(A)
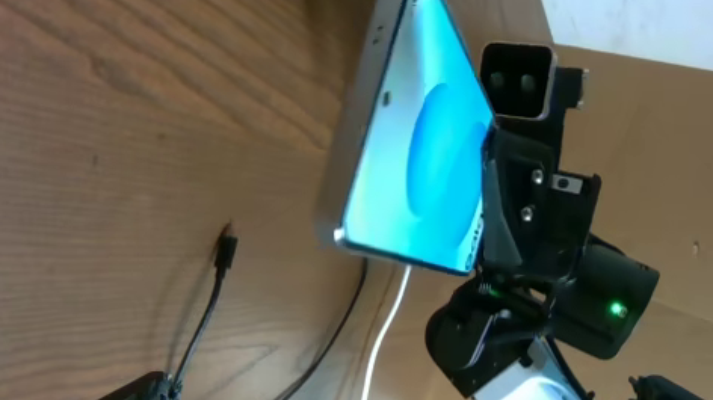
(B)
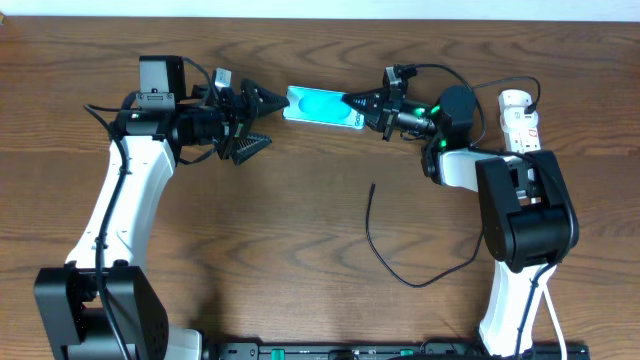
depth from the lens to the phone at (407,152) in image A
about 13.0 centimetres

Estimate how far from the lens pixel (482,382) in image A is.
about 33.4 centimetres

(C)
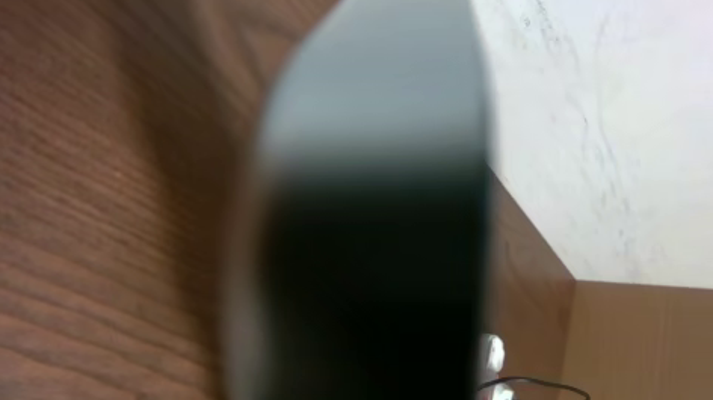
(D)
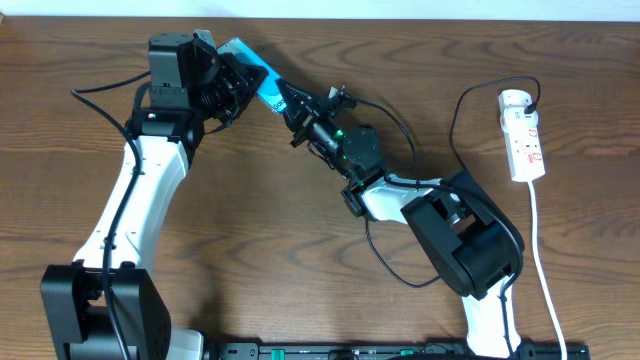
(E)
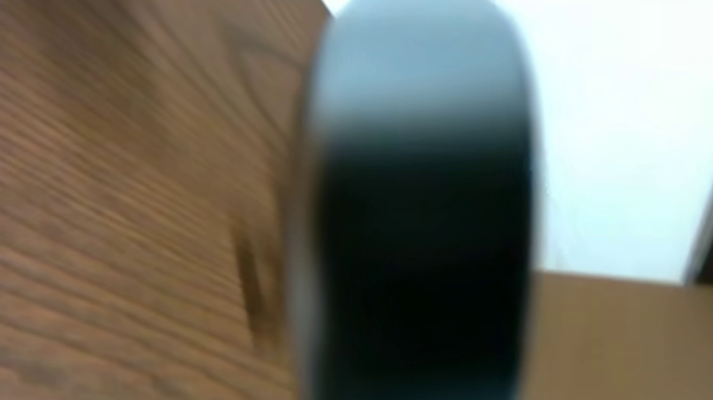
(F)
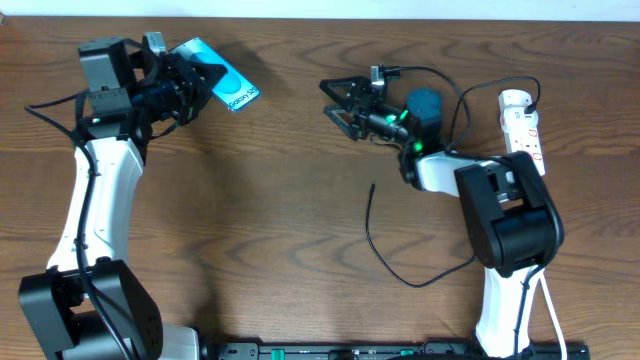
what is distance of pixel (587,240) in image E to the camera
about 85.6 centimetres

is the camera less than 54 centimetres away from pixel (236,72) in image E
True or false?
true

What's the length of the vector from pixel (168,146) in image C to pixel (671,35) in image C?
about 38.8 centimetres

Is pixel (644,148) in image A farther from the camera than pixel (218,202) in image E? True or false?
true

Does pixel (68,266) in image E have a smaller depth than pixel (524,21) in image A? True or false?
true

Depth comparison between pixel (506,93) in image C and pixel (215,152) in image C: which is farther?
pixel (506,93) in image C

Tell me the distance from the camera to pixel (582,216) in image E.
about 77.4 centimetres

